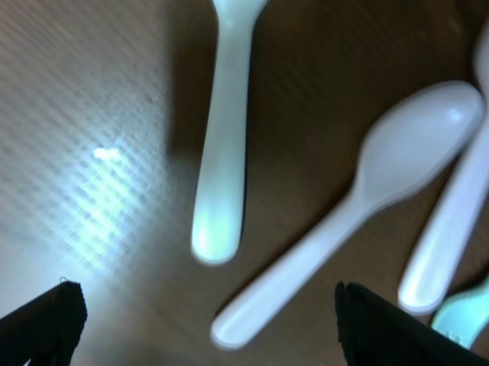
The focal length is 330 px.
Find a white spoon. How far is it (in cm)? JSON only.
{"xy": [418, 136], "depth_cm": 13.6}
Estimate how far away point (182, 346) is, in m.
0.184
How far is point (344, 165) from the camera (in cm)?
14.5
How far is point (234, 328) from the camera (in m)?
0.178
